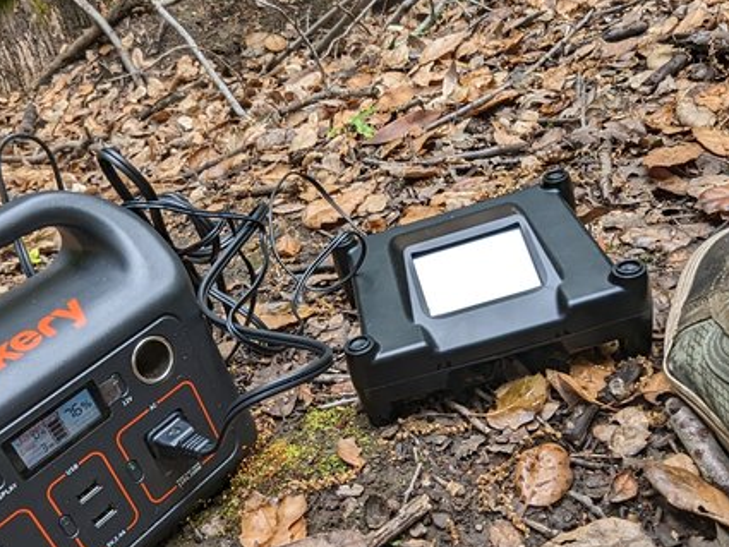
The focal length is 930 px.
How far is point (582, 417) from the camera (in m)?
0.463
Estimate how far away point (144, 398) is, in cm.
42.1
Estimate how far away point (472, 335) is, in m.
0.456
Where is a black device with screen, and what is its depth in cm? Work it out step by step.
Pixel: (486, 295)
Endpoints: (349, 342), (640, 263)
Size in pixels = sqrt((640 - 349)^2 + (342 - 263)^2) = 302 px
Physical size ≈ 15.3 cm
Distance = focal length * physical size / size in pixels = 930 * 15.3 / 302 = 47.1 cm
